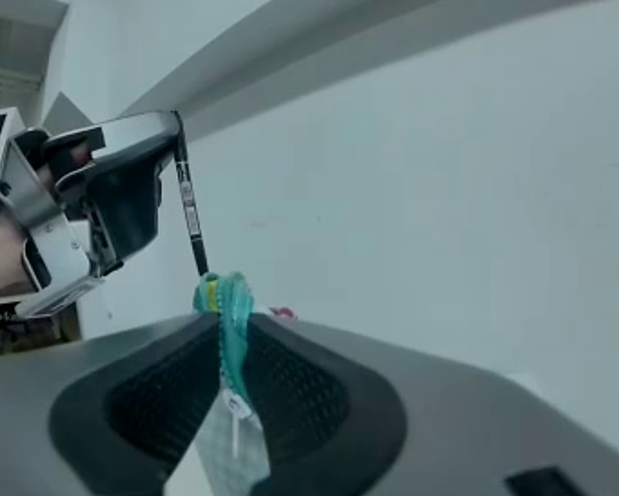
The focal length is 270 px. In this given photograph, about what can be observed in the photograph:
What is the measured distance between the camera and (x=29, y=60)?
1.50 metres

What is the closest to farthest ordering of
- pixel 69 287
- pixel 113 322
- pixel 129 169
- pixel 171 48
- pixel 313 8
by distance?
pixel 69 287 < pixel 129 169 < pixel 313 8 < pixel 171 48 < pixel 113 322

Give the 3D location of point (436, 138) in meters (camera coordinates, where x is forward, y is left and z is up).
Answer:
(0.492, -0.247, 0.190)

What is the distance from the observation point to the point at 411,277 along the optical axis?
561 mm

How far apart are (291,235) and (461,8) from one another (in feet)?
2.01

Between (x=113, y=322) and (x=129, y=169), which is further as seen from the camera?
(x=113, y=322)

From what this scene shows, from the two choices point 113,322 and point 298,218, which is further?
point 113,322

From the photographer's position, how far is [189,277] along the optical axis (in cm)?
87.8

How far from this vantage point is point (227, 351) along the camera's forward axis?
115 mm

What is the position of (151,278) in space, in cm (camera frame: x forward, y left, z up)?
(99.7, 61.6, -15.0)

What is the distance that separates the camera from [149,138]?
16.8 cm

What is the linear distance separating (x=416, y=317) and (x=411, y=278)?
7.7 centimetres

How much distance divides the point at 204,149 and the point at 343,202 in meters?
0.47

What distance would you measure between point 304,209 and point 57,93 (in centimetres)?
104.5

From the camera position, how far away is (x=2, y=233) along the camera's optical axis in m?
0.12

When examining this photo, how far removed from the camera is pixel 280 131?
2.074 feet

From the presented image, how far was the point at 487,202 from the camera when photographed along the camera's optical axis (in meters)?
0.48

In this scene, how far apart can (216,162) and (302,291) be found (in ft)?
1.42

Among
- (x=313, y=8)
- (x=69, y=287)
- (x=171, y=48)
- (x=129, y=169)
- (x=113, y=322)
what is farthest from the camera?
(x=113, y=322)

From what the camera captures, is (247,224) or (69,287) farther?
(247,224)

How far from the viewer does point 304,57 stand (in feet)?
1.85

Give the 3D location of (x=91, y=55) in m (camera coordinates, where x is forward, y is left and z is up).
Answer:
(0.691, 0.859, 0.755)

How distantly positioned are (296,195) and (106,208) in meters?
0.49
